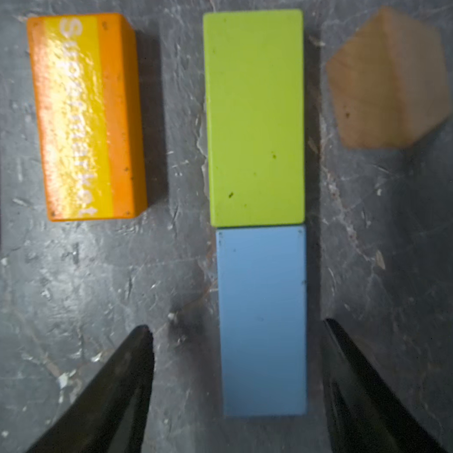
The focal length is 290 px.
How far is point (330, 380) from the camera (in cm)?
8.5
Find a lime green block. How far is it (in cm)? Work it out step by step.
Position in the image: (252, 42)
Opposite edges: (207, 120), (303, 116)
Apparent size = √((303 - 207)² + (120 - 116)²) = 96 px
Real size ≈ 2.9 cm
Distance = focal length × real size / apparent size = 290 × 2.9 / 96 = 8.8 cm
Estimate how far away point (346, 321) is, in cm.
10.9
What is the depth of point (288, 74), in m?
0.086
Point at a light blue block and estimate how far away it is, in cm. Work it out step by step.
Position in the image: (261, 255)
Opposite edges: (260, 227), (267, 415)
Apparent size = √((267 - 260)² + (415 - 227)²) = 188 px
Real size ≈ 6.0 cm
Distance = focal length × real size / apparent size = 290 × 6.0 / 188 = 9.3 cm
